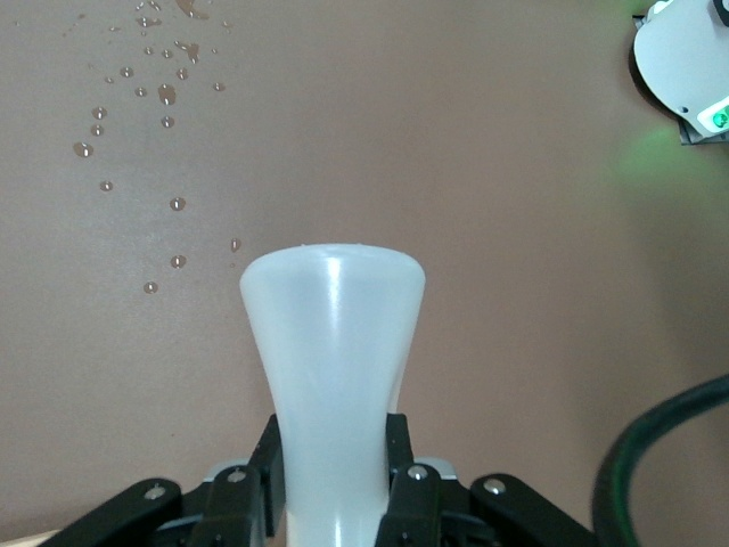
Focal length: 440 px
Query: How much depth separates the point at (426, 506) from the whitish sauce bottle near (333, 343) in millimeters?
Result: 35
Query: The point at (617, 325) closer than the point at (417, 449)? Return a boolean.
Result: false
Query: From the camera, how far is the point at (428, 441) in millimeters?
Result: 343
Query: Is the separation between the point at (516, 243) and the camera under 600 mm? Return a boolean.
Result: true
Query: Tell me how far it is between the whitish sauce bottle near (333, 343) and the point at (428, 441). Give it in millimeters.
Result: 241
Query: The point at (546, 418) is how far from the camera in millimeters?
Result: 378
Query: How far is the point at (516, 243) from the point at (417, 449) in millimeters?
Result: 209
